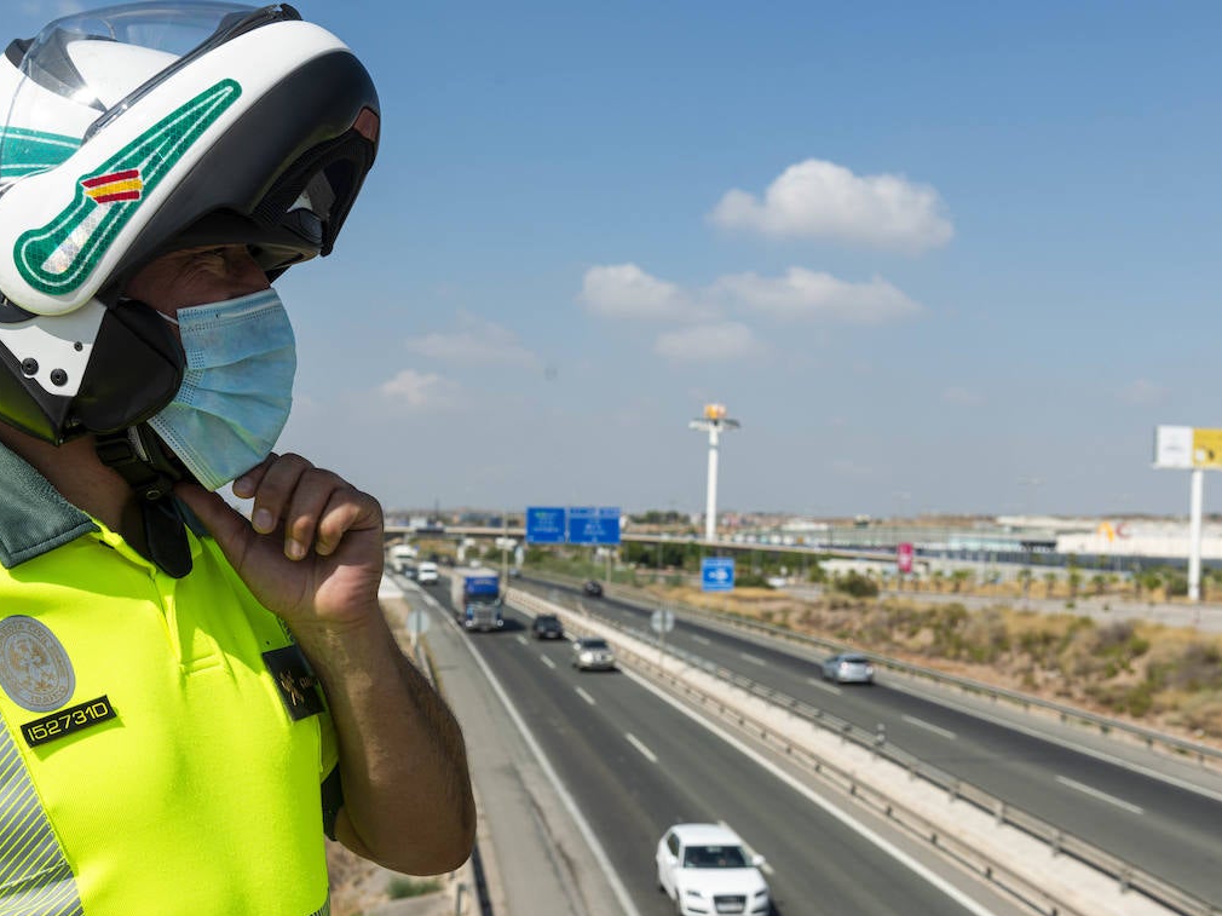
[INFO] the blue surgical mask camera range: 1068 millimeters
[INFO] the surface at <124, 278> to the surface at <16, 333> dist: 81 millimeters
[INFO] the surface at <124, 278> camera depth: 1054 millimeters
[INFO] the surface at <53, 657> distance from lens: 1019 millimeters
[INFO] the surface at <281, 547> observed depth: 1077 millimeters
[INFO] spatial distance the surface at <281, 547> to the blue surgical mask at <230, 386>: 115 millimeters
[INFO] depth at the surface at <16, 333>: 1050 millimeters
